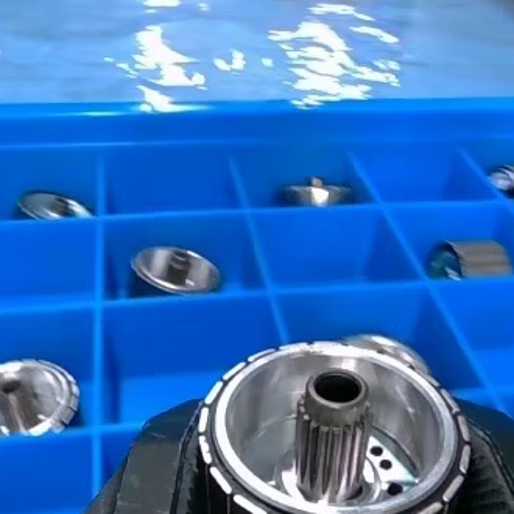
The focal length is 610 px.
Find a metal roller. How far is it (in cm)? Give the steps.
Location: (332, 482)
Edge pixels: (209, 484), (461, 484)
Span in pixels = 461 − 209 = 252 px
Real span ≈ 3.1 cm
Depth = focal length × real span / span in pixels = 610 × 3.1 / 252 = 7.5 cm
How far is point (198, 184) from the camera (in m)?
0.27
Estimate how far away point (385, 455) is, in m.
0.09
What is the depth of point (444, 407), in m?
0.08
